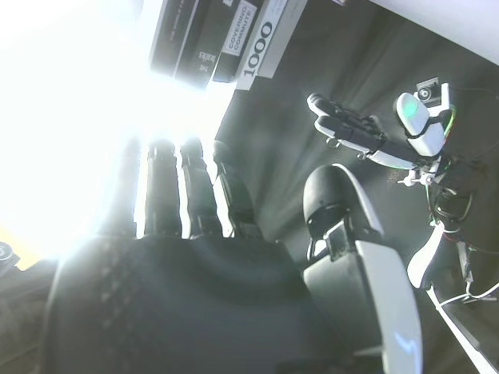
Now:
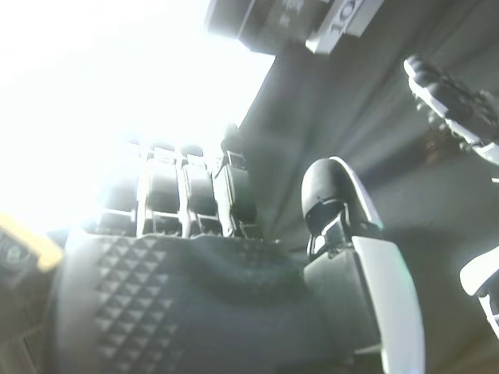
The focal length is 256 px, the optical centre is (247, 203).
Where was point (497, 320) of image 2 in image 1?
[444, 308]
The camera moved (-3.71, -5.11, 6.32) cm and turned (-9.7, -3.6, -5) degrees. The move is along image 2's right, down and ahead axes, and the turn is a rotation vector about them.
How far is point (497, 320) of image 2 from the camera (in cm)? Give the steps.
In image 1: (444, 308)
Lens distortion: too large to triangulate
Depth ≈ 39.7 cm
